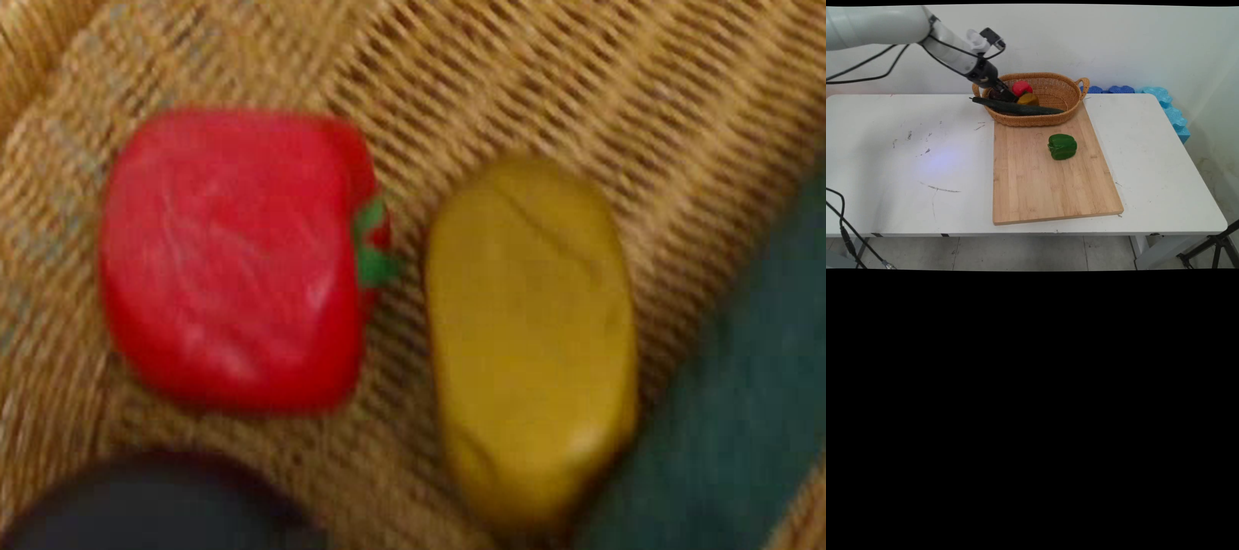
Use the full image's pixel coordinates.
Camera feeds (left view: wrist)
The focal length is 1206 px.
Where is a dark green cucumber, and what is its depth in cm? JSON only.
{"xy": [758, 422], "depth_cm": 27.6}
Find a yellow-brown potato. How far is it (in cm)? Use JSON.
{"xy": [529, 340], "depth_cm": 27.4}
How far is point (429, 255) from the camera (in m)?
0.285
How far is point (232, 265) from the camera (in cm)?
26.9
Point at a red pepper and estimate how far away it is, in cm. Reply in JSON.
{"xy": [241, 262], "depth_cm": 26.9}
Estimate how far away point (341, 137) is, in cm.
28.9
